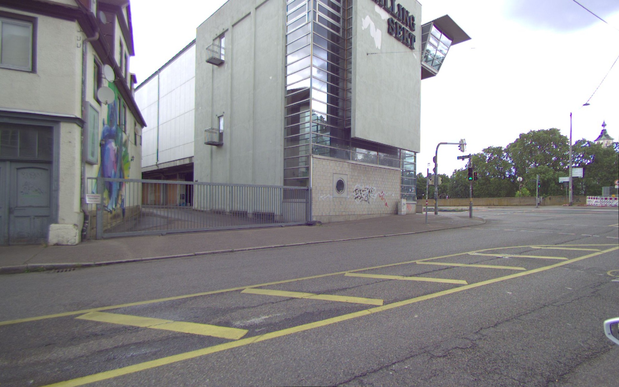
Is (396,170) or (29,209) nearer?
(29,209)

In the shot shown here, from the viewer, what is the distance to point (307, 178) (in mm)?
17551

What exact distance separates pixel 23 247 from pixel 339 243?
8.81 m

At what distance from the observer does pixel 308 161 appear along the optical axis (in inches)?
691

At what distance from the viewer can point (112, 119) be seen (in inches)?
586

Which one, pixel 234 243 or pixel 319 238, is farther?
pixel 319 238

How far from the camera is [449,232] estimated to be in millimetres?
12555

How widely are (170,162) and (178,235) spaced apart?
88.7 feet

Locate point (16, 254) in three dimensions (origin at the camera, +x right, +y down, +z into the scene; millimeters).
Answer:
(-6994, 1345, 7512)

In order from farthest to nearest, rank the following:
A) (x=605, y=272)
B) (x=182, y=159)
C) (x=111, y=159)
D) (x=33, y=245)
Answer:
(x=182, y=159), (x=111, y=159), (x=33, y=245), (x=605, y=272)

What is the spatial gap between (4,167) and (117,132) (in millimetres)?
7394

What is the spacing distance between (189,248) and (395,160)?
18.1 metres

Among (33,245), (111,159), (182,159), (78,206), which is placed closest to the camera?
(33,245)

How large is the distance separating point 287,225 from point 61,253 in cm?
882

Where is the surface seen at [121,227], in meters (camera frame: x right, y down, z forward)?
(-7.96, 1.26, 13.26)

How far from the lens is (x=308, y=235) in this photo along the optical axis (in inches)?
476

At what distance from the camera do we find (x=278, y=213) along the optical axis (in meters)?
19.0

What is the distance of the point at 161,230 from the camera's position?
38.9 feet

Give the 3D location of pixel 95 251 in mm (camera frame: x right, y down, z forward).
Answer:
(-5682, 1410, 8338)

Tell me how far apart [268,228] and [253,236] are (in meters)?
2.28

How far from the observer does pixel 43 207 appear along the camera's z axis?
368 inches

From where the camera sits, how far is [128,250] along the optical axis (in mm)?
8620

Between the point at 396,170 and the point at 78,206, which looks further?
the point at 396,170
